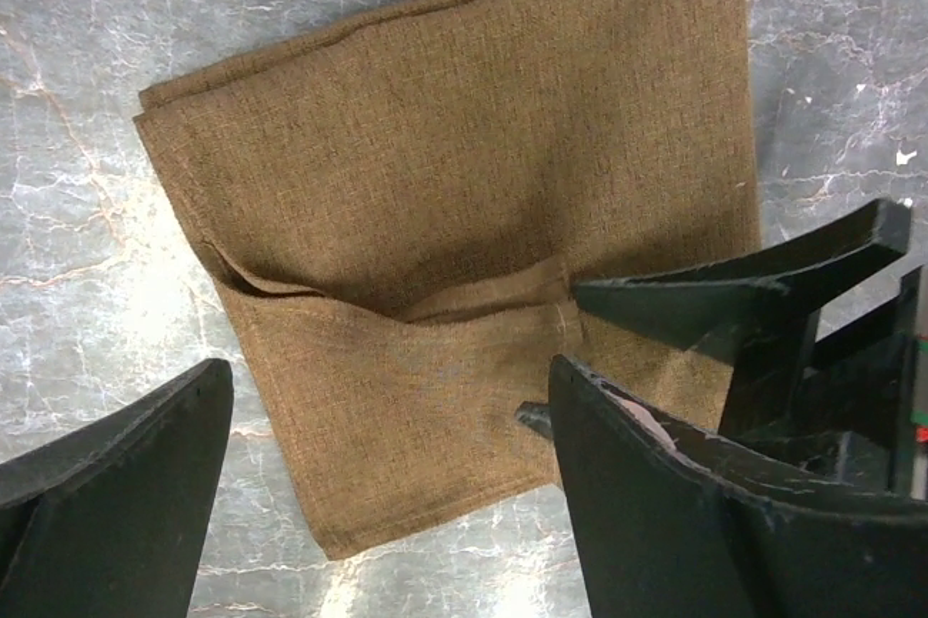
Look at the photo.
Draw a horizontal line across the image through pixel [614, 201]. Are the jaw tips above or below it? below
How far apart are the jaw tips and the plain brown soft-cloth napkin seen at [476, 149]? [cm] 12.9
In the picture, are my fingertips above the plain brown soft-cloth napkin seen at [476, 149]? no
